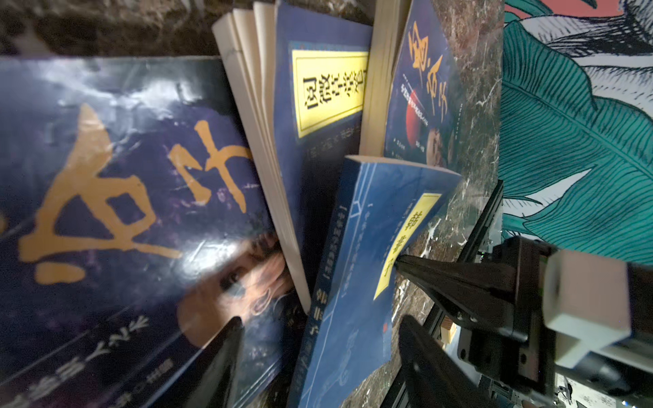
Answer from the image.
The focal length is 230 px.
Which has fewer pixel columns between it and the image's left edge: the blue yellow-label book at [360, 247] or the navy gold-lettered portrait book at [105, 211]?
=> the navy gold-lettered portrait book
Flicking between left and right images of a stereo camera here, which would appear to jump more: the blue yellow-label book at [360, 247] or the navy gold-lettered portrait book at [105, 211]?
=> the navy gold-lettered portrait book
If the camera rolled a full turn around its lens axis, which side of the image would the navy gold-lettered portrait book at [105, 211] be on, right or left?
=> left
